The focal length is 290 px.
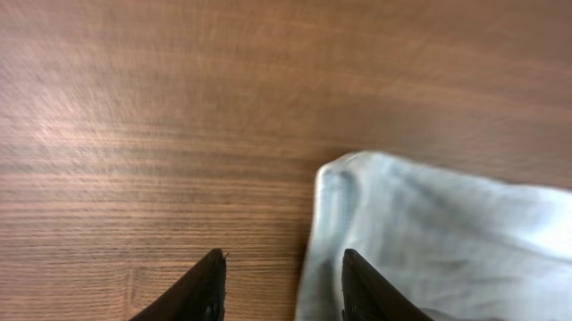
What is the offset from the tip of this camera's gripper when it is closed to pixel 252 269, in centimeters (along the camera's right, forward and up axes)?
(-1.8, 6.0, -2.4)

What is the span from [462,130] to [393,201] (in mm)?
62

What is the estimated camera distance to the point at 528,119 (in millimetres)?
183

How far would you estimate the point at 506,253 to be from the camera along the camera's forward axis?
181 mm

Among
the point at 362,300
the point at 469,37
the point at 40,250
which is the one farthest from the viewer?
the point at 469,37

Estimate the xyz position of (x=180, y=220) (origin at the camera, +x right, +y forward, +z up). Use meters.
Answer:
(-0.055, 0.149, -0.031)

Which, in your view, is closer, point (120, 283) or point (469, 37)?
point (120, 283)

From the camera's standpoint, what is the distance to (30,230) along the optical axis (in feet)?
0.452

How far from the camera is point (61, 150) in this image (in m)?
0.140

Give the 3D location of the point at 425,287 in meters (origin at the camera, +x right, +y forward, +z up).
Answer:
(0.083, 0.172, -0.075)

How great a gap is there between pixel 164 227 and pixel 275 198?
0.059 meters

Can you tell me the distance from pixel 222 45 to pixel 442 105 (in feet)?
0.433

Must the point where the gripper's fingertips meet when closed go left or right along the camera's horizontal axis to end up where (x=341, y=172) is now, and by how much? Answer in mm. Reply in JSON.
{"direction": "right", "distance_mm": 32}

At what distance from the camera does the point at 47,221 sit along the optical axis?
0.139 m

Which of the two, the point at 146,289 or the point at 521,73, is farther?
the point at 521,73

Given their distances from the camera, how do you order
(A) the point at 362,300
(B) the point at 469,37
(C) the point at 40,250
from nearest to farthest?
1. (A) the point at 362,300
2. (C) the point at 40,250
3. (B) the point at 469,37

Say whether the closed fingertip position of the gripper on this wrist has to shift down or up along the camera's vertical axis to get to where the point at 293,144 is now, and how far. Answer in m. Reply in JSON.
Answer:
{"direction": "up", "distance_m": 0.043}

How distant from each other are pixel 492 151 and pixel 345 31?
117 mm

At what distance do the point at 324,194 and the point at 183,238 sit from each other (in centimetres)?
7.8

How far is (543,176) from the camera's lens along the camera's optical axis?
18.5cm

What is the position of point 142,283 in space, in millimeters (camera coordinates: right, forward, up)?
(-73, 146, -62)

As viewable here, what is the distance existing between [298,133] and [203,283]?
103 mm

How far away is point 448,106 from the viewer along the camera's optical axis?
174mm

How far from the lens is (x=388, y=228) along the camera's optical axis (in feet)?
0.549

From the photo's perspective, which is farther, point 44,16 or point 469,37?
point 469,37

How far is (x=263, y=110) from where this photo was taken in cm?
15.6

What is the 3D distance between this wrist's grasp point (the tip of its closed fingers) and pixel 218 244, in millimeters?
67
